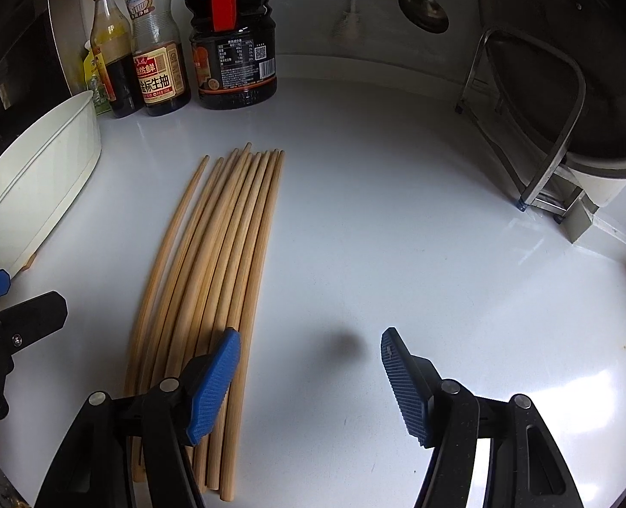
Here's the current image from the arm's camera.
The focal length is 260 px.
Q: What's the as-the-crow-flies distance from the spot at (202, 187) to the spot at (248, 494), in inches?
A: About 8.0 in
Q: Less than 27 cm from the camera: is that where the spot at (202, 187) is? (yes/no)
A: Yes
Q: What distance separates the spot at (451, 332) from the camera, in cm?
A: About 13.3 cm
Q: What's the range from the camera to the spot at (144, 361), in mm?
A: About 113 mm
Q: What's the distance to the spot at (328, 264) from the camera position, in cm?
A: About 15.4 cm
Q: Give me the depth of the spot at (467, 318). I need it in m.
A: About 0.137 m
